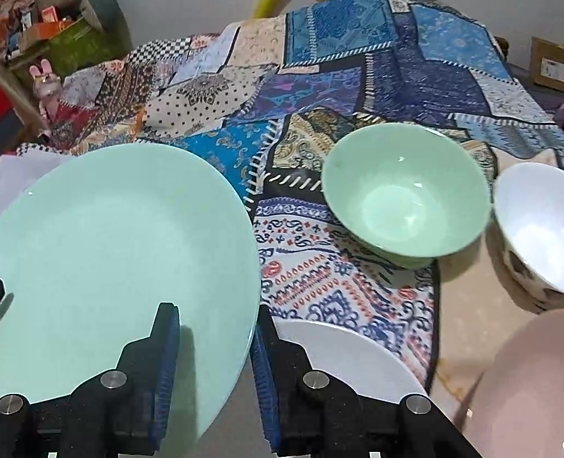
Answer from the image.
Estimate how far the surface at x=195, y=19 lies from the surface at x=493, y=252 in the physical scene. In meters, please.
~1.659 m

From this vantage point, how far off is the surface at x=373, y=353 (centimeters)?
The depth is 20.1 cm.

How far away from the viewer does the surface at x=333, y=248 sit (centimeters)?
28.0 cm, roughly.

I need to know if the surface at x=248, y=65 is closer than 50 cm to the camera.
nope

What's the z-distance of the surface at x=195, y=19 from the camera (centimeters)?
141.0 cm.

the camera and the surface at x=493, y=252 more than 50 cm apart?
nope

